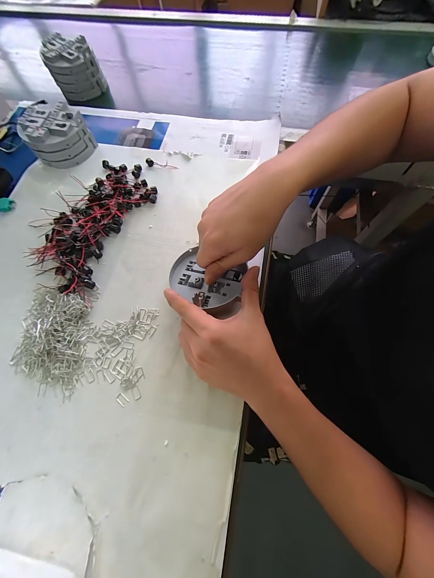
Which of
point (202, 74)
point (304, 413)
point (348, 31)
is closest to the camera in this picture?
point (304, 413)

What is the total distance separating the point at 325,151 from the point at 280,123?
25.2 centimetres

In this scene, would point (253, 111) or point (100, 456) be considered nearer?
point (100, 456)

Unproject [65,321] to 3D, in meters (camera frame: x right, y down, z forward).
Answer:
(-0.198, 0.043, 0.284)

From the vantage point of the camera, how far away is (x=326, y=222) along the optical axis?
3.503 ft

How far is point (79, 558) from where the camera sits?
211 millimetres

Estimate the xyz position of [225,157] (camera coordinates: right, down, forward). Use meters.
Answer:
(0.015, -0.241, 0.397)

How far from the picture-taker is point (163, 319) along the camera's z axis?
0.970ft

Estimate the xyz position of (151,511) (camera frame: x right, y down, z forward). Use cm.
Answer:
(-6.7, 22.8, 22.1)

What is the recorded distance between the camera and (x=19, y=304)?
31.0cm

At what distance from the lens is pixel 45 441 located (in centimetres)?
24.8

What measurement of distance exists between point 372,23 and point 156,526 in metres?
1.09

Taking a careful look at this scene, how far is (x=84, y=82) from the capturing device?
0.47 m

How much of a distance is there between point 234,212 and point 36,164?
41.8 centimetres

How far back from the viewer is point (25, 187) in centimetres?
37.7

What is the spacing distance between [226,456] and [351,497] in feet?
0.43

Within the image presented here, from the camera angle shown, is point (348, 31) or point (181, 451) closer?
point (181, 451)

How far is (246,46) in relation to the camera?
0.55 m

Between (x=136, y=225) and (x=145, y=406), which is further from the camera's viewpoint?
(x=136, y=225)

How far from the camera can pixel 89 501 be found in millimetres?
227

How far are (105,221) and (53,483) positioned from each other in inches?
13.12

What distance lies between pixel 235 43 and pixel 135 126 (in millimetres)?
385

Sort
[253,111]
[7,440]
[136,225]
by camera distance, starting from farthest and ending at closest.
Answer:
[253,111], [136,225], [7,440]
